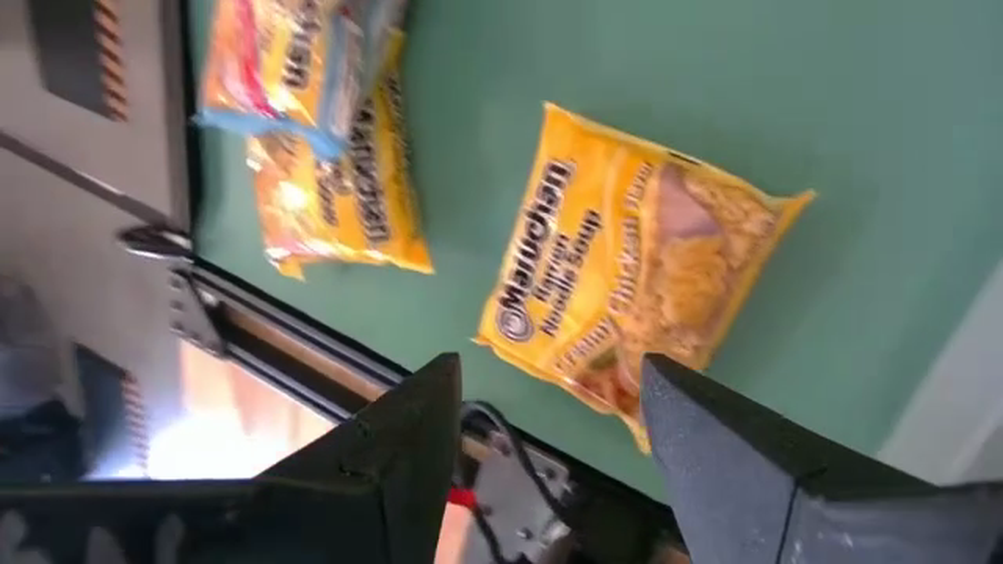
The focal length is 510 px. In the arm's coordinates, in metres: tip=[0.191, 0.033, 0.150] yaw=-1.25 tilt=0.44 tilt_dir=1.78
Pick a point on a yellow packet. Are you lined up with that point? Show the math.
Yellow packet: pixel (633, 274)
Spot straight below the gripper: (658, 249)
Offset right in the image ≈ -0.009 m
Offset up in the image ≈ -0.013 m
Image right, in the arm's axes = (cos(yaw), sin(yaw)) = (cos(-1.25), sin(-1.25)) = (0.315, -0.949)
Image up, in the arm's axes = (-sin(yaw), cos(yaw)) = (0.949, 0.315)
Move = offset right * image right + offset up * image up = -0.009 * (0.315, -0.949) + (-0.013) * (0.949, 0.315) = (-0.015, 0.004) m
Target = tip + move = (0.191, 0.033) + (-0.015, 0.004) = (0.176, 0.037) m
Distance to move = sqrt((-0.015)^2 + 0.004^2) = 0.016 m
Lined up (within 0.02 m)? 0.016 < 0.02, so yes
